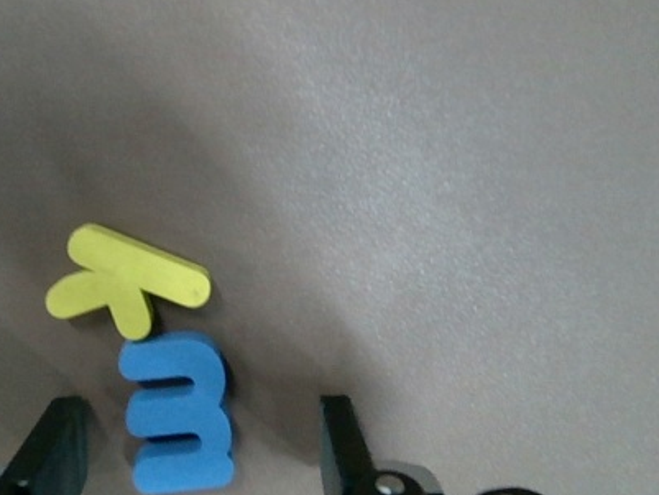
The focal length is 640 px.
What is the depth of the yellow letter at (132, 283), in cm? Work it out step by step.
True span ≈ 2.0 cm
Edge pixels: (116, 326), (148, 245)
Apparent span = √((148 − 116)² + (326 − 245)²) = 87 px
Depth = focal length × true span ÷ apparent span = 640 × 2.0 ÷ 87 = 14.7 cm
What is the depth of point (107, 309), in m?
0.149
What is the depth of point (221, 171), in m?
0.147
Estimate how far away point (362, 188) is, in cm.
14.9
